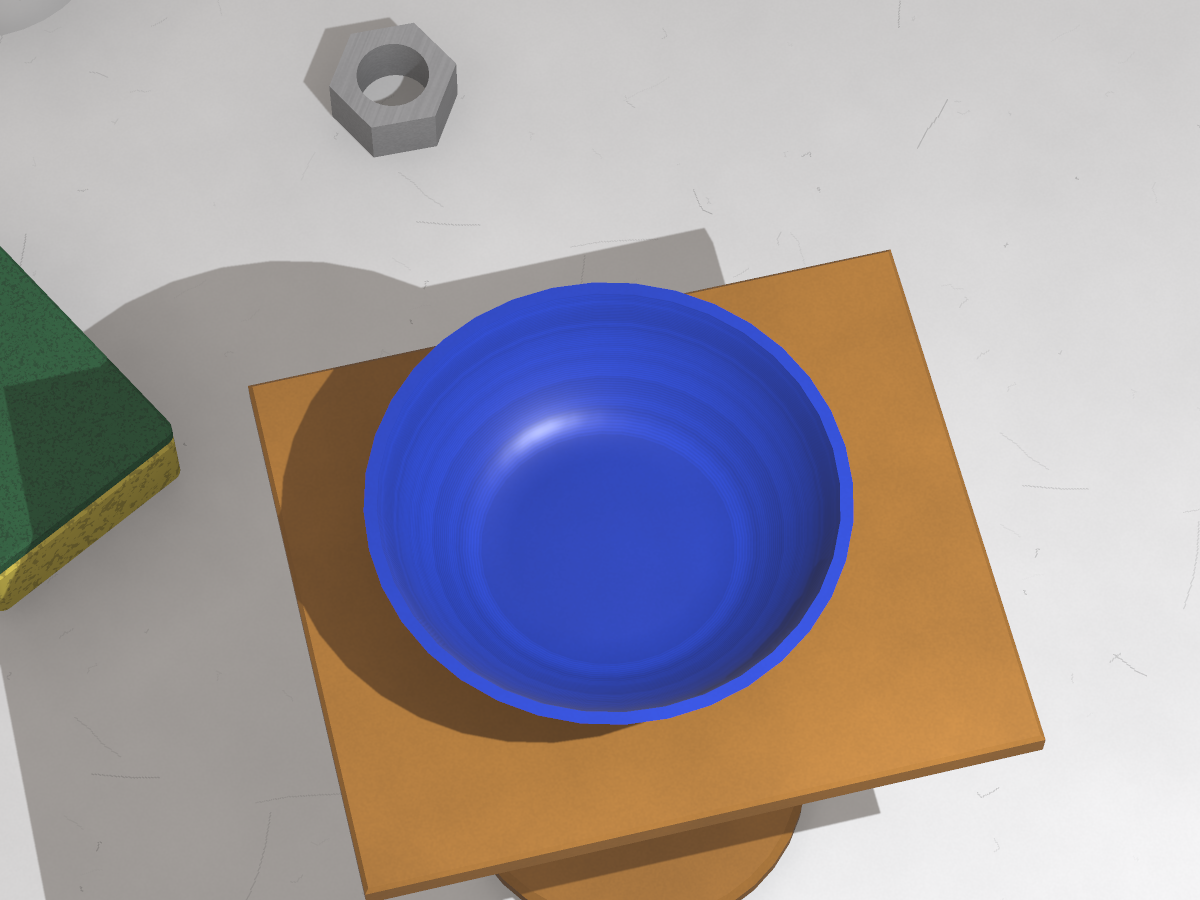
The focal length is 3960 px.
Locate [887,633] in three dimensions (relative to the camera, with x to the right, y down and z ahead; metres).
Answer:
(0.067, 0.043, 0.926)

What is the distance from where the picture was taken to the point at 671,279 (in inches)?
44.26

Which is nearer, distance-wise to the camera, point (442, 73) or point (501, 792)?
point (501, 792)

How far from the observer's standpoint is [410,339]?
1.115 meters

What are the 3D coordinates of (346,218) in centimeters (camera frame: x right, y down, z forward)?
(-7.2, -6.6, 113.2)

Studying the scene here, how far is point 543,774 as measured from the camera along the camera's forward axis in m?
0.910

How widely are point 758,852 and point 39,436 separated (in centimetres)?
22.4

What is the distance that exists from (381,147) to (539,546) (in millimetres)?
238

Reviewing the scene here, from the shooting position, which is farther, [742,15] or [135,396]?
[742,15]

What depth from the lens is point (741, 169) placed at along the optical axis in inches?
44.89

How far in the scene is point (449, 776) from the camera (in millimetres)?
909

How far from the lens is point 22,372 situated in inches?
42.41

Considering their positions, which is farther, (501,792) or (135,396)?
(135,396)

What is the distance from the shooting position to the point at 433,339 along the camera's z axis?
111.5cm

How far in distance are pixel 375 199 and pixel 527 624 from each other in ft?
0.807

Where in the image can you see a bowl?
(608, 503)

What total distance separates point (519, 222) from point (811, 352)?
0.193 meters

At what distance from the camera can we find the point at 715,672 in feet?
2.964
